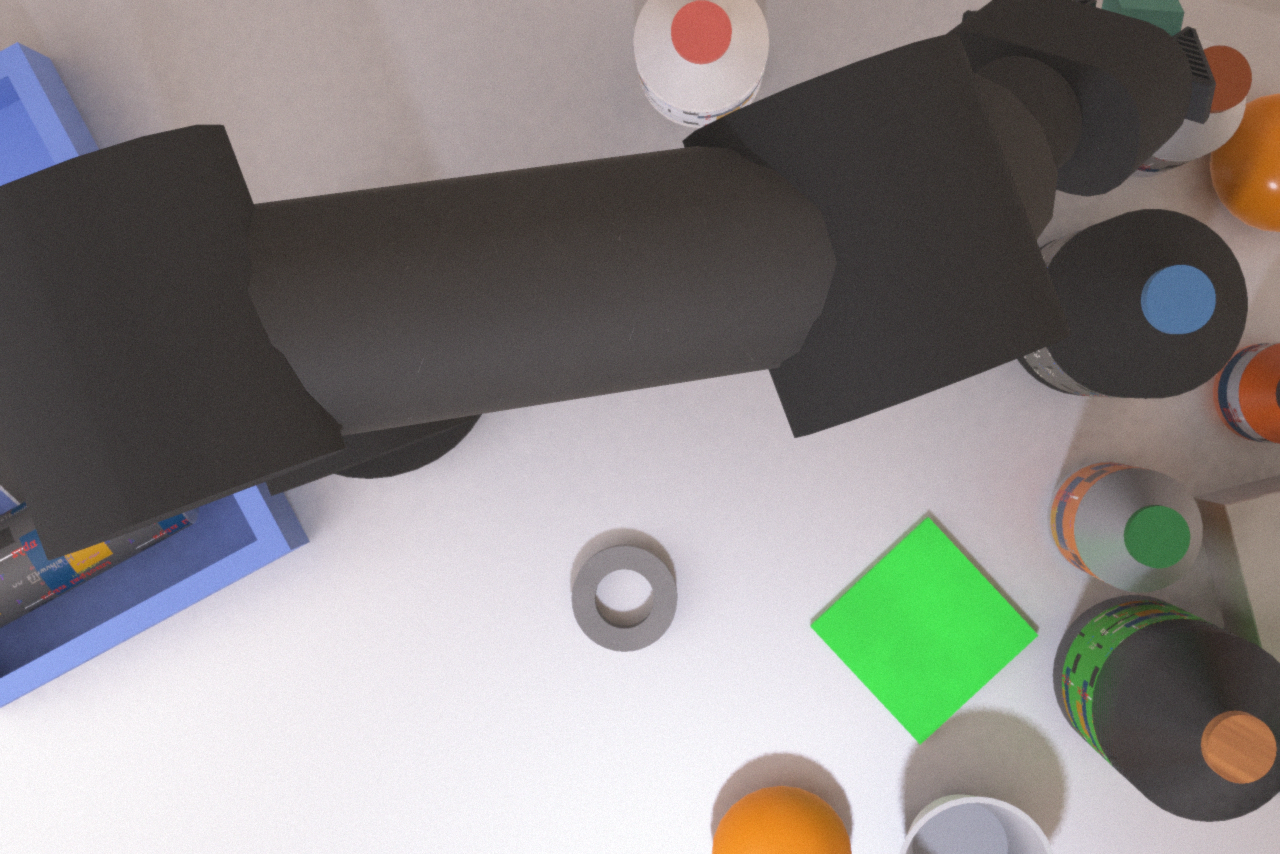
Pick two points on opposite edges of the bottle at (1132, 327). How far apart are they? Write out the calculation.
Actual size ≈ 8.6 cm
Opposite edges: (1129, 397), (1138, 210)
Apparent size = √((1138 − 1129)² + (397 − 210)²) = 187 px
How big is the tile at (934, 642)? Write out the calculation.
Actual size ≈ 8.8 cm
Opposite edges: (868, 571), (978, 689)
Apparent size = √((978 − 868)² + (689 − 571)²) = 161 px
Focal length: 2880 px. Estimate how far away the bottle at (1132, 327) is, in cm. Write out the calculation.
Depth = focal length × actual size ÷ apparent size = 2880 × 8.6 ÷ 187 = 132.4 cm
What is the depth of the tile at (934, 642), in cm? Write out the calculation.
Depth = focal length × actual size ÷ apparent size = 2880 × 8.8 ÷ 161 = 157.4 cm
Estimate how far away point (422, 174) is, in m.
1.57
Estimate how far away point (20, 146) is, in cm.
157.3
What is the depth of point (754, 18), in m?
1.45
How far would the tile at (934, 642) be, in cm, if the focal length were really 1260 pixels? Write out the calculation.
Depth = focal length × actual size ÷ apparent size = 1260 × 8.8 ÷ 161 = 68.9 cm
